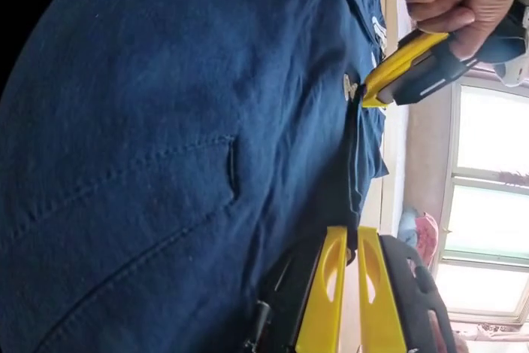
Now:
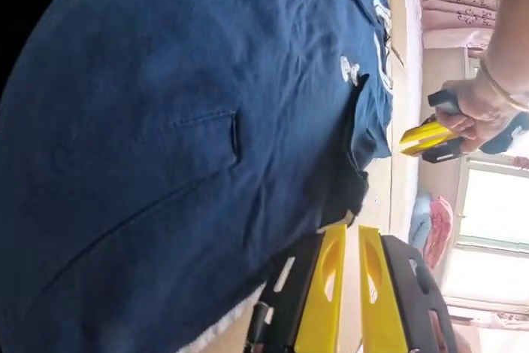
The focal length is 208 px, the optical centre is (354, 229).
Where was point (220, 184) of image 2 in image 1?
[215, 227]
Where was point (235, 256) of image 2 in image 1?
[233, 305]
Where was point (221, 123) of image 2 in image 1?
[216, 152]
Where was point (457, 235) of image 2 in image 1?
[443, 250]
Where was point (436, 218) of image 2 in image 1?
[422, 234]
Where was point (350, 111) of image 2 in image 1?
[351, 132]
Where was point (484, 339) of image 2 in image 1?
[471, 351]
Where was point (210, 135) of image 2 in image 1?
[203, 167]
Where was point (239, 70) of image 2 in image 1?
[240, 86]
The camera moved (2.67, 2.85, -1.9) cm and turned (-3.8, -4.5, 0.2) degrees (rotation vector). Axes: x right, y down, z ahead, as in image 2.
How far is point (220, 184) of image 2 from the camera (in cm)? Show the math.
Same point in image 1: (215, 227)
Lens distortion: too large to triangulate
Estimated depth: about 15.8 cm
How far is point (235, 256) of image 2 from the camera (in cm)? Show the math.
Same point in image 1: (233, 305)
Lens distortion: too large to triangulate
Estimated depth: about 18.7 cm
